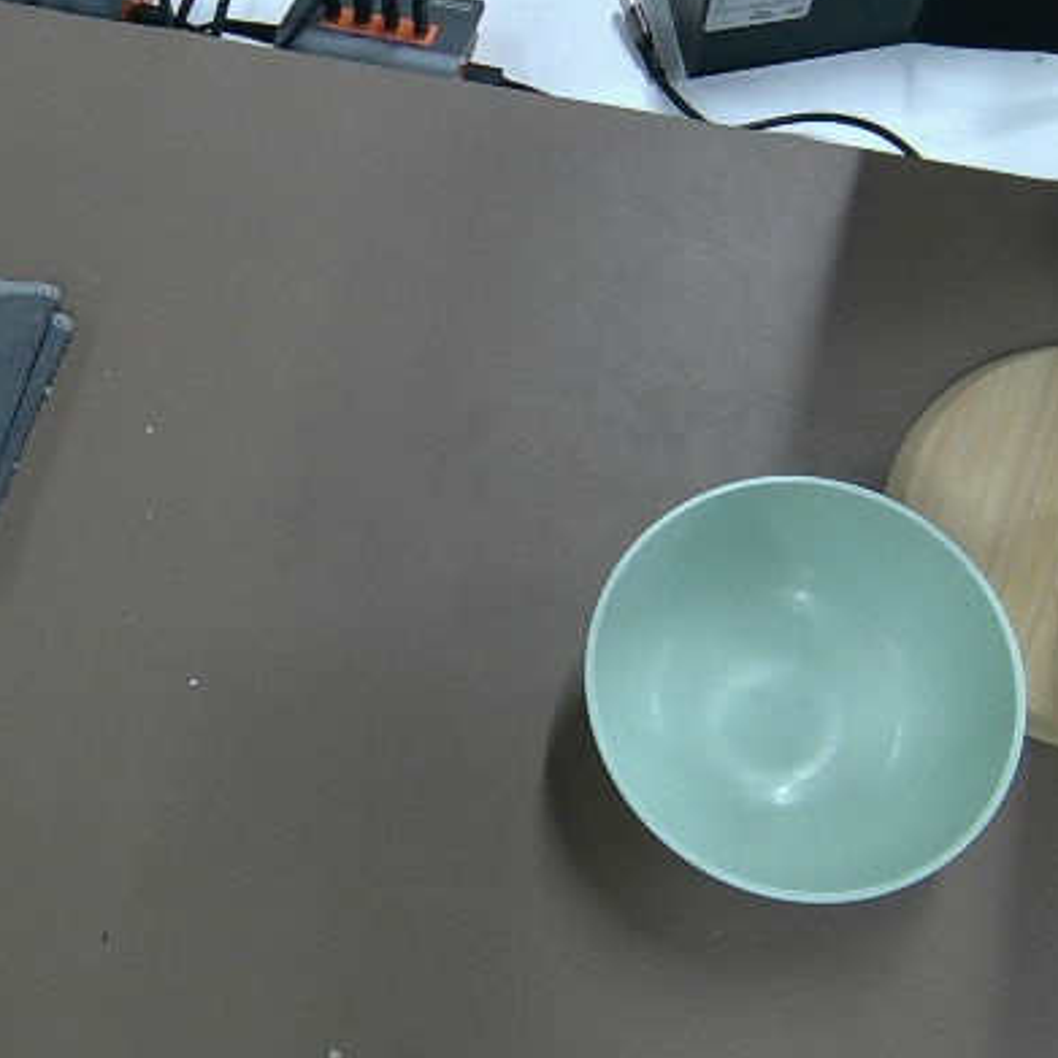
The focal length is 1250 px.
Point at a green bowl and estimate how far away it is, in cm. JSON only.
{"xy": [807, 683], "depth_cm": 43.5}
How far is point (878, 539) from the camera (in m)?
0.41
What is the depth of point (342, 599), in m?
0.47
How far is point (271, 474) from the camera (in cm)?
48.1
